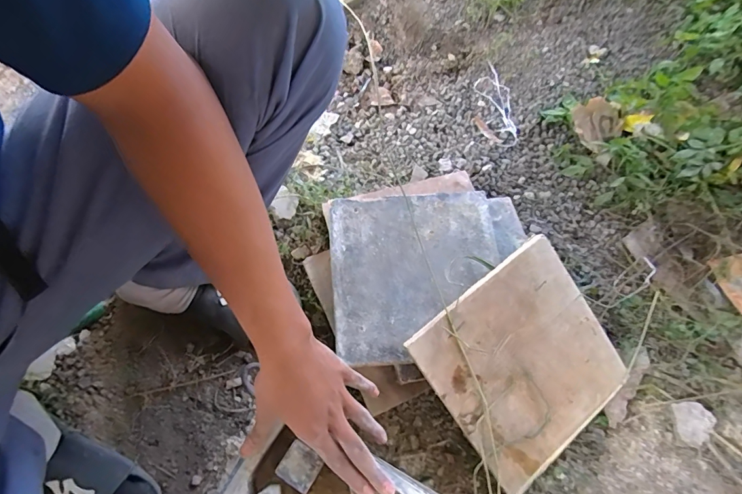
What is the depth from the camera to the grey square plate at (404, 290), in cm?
58.3
